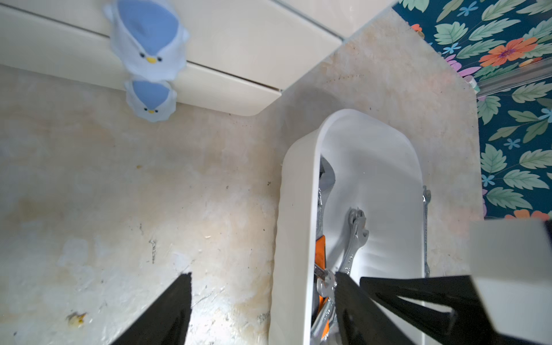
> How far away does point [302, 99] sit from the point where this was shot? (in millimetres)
226 millimetres
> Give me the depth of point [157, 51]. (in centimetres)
7.5 centimetres
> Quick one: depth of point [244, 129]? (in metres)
0.187 metres
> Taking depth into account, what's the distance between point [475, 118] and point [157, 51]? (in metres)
0.778 metres
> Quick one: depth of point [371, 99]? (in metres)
0.294 metres
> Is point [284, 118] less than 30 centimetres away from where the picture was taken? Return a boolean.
true
